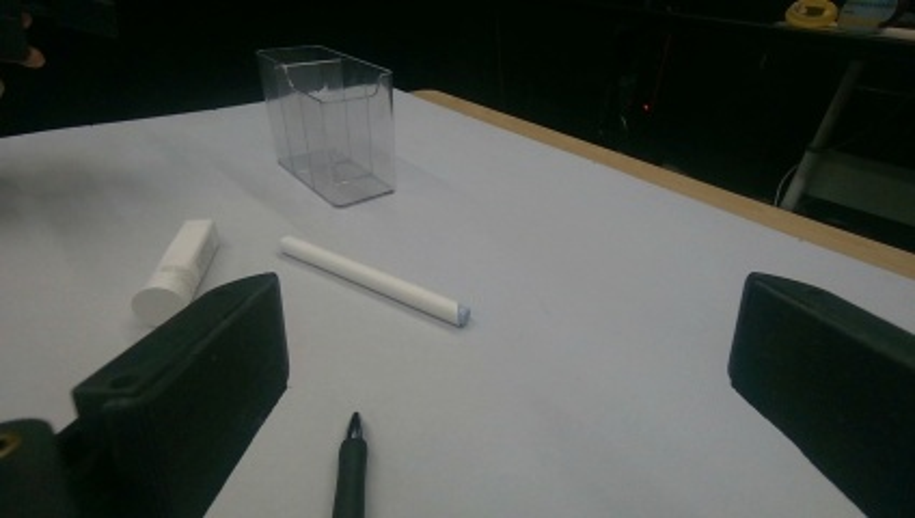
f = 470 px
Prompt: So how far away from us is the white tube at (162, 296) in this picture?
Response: 0.248 metres

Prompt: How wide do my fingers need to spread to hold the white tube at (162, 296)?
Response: 0.028 metres

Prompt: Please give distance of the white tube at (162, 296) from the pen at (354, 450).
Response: 0.141 metres

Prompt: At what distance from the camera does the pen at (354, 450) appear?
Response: 0.189 metres

